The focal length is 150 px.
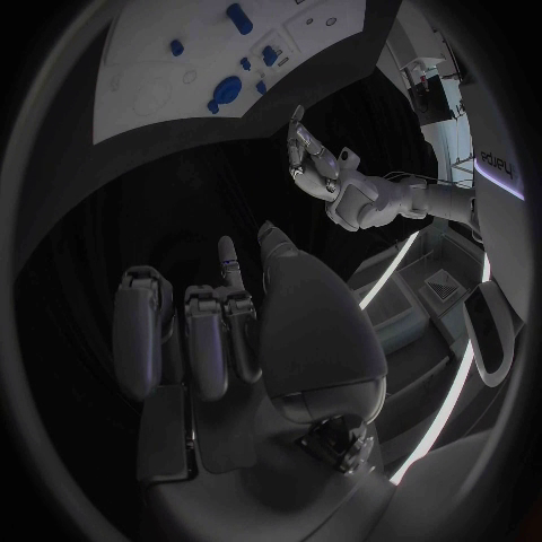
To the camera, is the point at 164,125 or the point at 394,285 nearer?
the point at 164,125

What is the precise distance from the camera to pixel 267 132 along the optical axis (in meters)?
0.679

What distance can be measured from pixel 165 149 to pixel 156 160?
0.121ft

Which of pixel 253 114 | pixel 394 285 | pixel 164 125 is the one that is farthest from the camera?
pixel 394 285

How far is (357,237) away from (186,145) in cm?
124.7

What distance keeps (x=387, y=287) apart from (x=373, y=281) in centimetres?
44.7

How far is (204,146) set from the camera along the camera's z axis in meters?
0.413

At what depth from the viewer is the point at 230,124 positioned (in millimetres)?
386

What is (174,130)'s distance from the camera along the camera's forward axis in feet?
0.781

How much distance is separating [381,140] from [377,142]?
38mm

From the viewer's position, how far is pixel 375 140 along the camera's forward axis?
862 mm

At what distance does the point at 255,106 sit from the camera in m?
0.356

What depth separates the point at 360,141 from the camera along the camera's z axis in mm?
860

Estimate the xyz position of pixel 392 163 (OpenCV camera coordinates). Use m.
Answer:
(1.065, -0.732, 0.902)

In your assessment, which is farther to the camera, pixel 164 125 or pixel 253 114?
pixel 253 114

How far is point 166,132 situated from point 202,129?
0.117 m

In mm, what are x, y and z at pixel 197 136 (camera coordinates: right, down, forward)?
(-189, -293, 326)

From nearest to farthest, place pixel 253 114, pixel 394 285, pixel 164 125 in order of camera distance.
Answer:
pixel 164 125
pixel 253 114
pixel 394 285

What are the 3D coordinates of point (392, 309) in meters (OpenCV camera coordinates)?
(1.960, 0.490, 1.867)

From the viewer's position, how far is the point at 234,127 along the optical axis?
1.367 ft

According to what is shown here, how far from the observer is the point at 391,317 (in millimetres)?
1823

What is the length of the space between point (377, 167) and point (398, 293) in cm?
183.8
